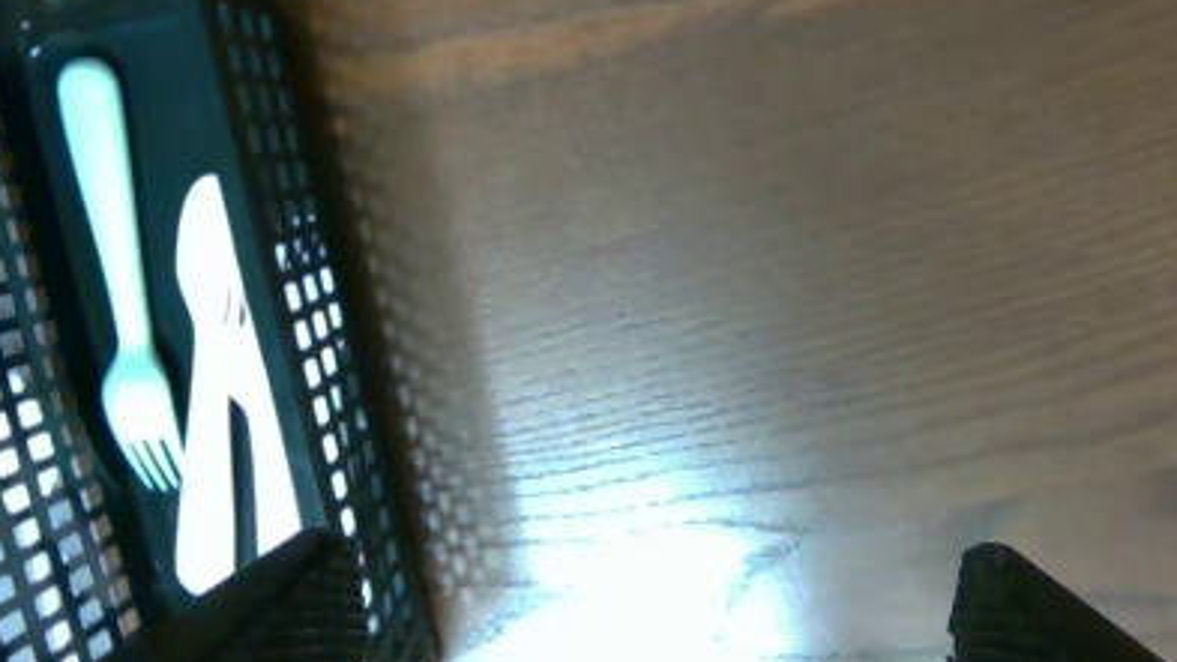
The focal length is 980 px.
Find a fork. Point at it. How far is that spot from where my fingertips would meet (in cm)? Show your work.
Where the fingertips would meet: at (648, 613), depth ≈ 9.5 cm
Fork: at (136, 393), depth ≈ 34.6 cm
Forward = object depth − fingertip depth = 34.6 − 9.5 = 25.1 cm
Right of the fingertips ≈ -18.4 cm
Down from the fingertips ≈ 1.4 cm
Total distance = √(forward² + right² + down²) = √(25.1² + (-18.4)² + 1.4²) = 31.2 cm
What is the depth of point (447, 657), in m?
0.370
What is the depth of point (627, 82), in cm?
33.1
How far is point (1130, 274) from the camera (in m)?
0.325
